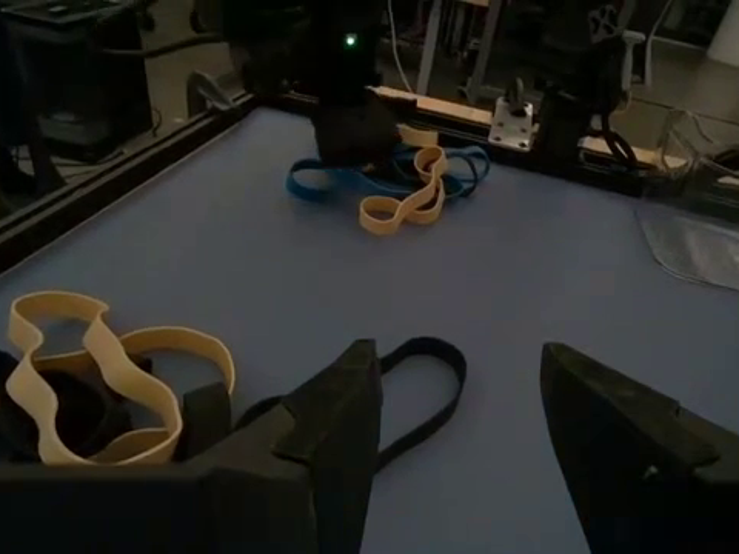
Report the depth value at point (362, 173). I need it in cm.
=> 49.1cm
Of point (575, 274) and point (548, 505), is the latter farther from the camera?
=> no
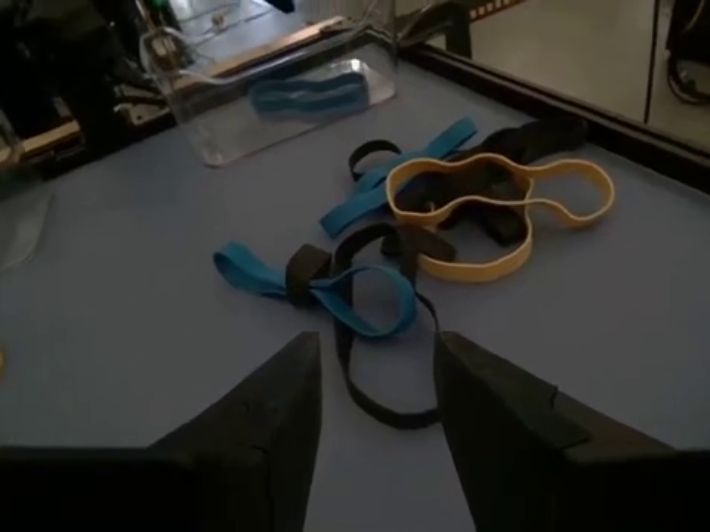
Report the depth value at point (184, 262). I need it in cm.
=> 38.5cm
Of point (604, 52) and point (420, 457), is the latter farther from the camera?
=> no
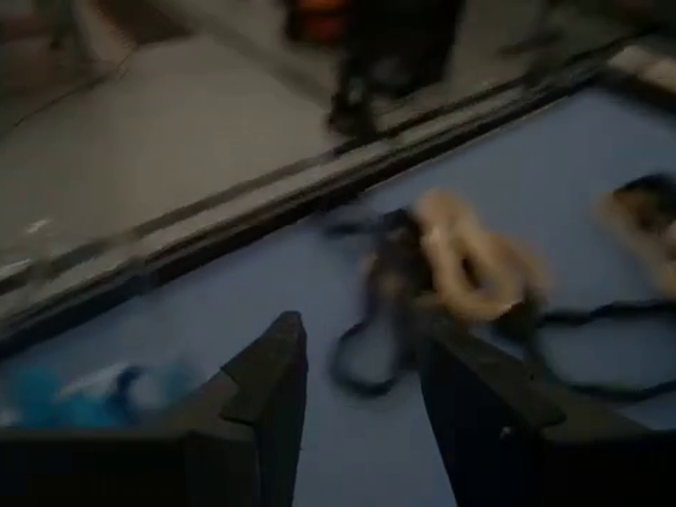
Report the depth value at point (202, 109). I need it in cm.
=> 222.1cm
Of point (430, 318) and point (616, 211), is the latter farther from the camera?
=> yes
